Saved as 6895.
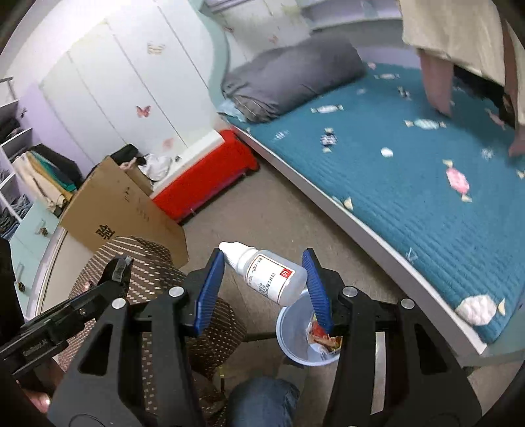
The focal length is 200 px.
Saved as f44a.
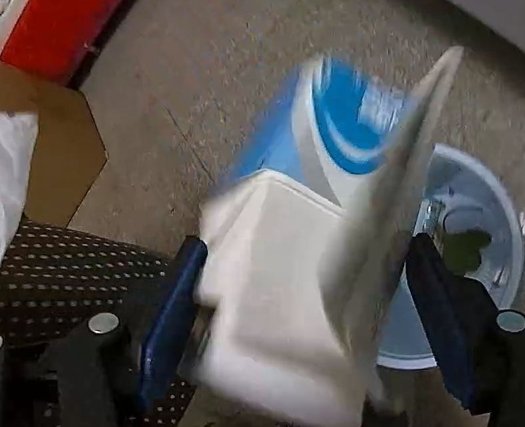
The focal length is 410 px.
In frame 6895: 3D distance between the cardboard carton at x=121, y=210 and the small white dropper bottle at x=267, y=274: 44.3 inches
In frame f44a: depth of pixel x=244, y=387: 3.9 inches
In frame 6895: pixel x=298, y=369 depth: 22.1 inches
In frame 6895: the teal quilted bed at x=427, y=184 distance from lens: 16.1 inches
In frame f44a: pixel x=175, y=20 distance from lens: 42.6 inches
